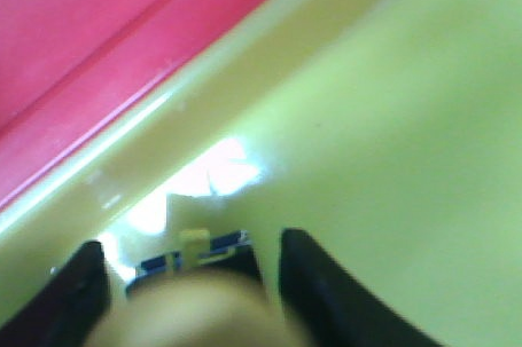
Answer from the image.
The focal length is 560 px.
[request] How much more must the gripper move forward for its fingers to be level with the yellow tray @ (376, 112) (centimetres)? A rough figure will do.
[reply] 4cm along the approach axis.
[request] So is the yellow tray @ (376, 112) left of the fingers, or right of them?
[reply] From what I can see, right.
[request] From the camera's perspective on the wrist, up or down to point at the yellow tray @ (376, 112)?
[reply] Direction: up.
